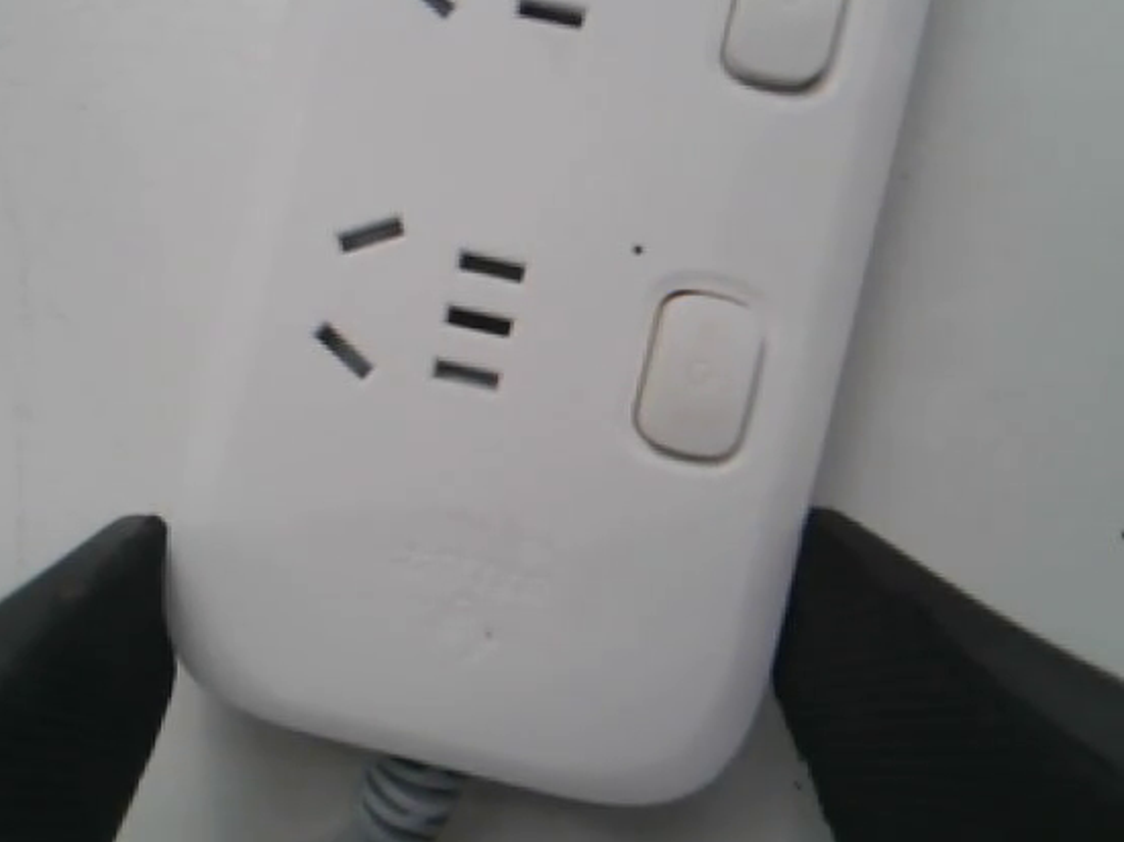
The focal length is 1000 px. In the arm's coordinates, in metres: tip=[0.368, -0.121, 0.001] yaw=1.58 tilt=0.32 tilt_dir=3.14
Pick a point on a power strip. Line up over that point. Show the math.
Power strip: at (515, 486)
Going straight down, the gripper lands at: (481, 626)
Gap right in the picture ≈ 0.003 m
Gap up in the picture ≈ 0.018 m
Picture right, in the arm's axes = (cos(yaw), sin(yaw)) = (cos(1.58), sin(1.58)) = (-0.009, 1.000)
Picture up, in the arm's axes = (-sin(yaw), cos(yaw)) = (-1.000, -0.009)
Move = gap right × picture right + gap up × picture up = 0.003 × (-0.009, 1.000) + 0.018 × (-1.000, -0.009) = (-0.018, 0.003) m
Goal = tip + move = (0.368, -0.121) + (-0.018, 0.003) = (0.350, -0.118) m
Distance to move = √((-0.018)² + 0.003²) = 0.018 m
Lined up before moving (within 0.02 m)? 0.018 < 0.02, so yes
